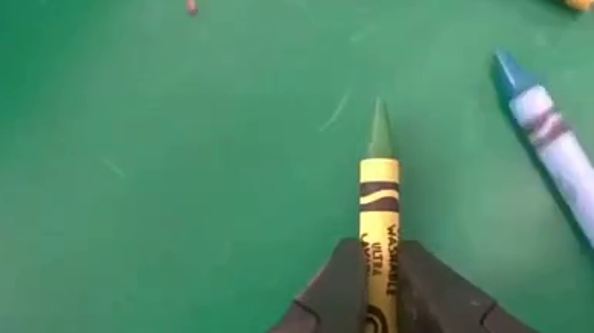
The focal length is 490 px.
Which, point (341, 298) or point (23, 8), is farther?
point (23, 8)

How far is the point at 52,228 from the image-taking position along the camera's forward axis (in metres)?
0.127

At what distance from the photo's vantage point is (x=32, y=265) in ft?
0.416

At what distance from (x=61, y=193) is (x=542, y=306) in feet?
0.385

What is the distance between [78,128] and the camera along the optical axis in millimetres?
129

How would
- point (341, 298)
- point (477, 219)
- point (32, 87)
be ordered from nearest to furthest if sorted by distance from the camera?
point (341, 298) < point (477, 219) < point (32, 87)

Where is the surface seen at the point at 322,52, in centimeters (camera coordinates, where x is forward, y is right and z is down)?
(11.9, 0.6, -2.7)

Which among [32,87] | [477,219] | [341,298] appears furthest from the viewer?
[32,87]

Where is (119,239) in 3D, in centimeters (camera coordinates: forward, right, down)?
(12.3, -4.3, 1.8)

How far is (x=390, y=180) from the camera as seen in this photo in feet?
0.332

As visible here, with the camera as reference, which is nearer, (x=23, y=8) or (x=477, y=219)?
(x=477, y=219)

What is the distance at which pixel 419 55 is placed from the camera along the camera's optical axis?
0.115m

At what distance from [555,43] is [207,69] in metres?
0.082

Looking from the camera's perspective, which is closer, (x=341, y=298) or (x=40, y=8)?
(x=341, y=298)

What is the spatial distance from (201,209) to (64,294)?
0.040 metres

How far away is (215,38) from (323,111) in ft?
0.110

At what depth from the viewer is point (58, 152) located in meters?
0.129

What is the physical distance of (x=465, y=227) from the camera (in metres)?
0.108

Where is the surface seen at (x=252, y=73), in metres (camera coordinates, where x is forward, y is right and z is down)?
(0.122, -0.011, -0.023)

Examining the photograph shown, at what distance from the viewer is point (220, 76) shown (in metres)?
0.124

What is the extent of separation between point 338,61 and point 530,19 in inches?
1.79

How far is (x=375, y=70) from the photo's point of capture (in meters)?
0.116

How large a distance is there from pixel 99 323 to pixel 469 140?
0.098 m
